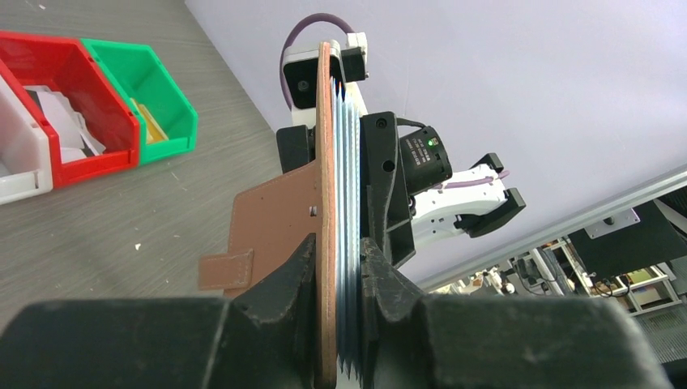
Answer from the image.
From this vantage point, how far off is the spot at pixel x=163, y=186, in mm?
566 millimeters.
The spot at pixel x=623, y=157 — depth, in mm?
746 millimeters.
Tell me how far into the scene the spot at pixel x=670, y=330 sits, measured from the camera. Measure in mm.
3968 millimeters.
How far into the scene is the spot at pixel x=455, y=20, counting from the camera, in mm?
752 millimeters.
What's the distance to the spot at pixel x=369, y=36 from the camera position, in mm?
809 millimeters.
